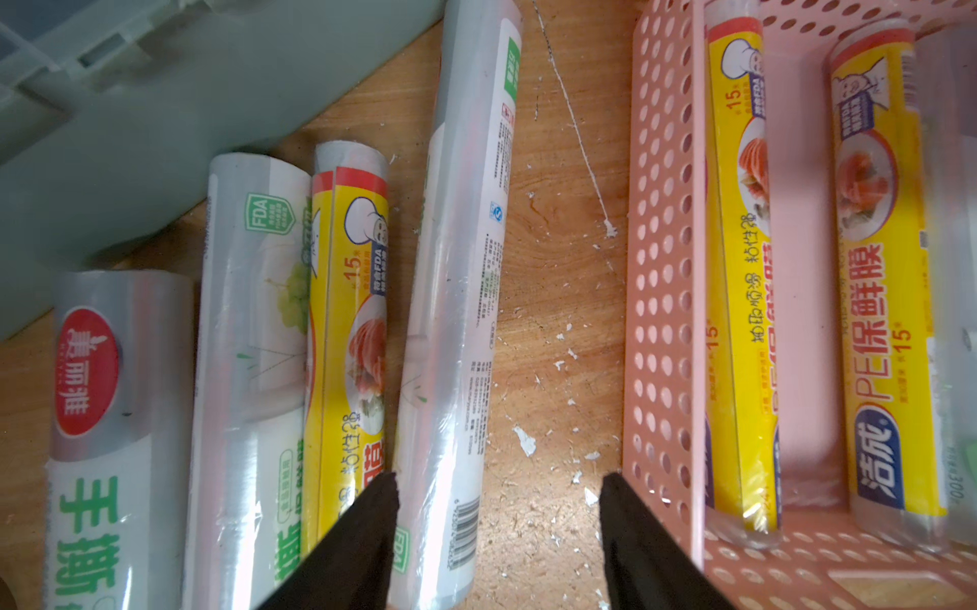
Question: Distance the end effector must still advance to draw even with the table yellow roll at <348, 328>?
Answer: Around 8.6 cm to go.

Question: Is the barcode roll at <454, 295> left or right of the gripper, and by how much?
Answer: Around 1.9 cm to the left.

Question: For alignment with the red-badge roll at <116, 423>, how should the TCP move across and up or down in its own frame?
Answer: Go 17.0 cm to the left and 2.9 cm down.

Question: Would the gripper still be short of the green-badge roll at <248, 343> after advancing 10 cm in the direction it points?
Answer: No

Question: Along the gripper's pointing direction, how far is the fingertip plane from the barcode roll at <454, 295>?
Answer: Something like 9.1 cm.

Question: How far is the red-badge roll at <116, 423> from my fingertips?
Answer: That's about 17.9 cm.

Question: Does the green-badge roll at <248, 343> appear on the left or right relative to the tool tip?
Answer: Left, I think.

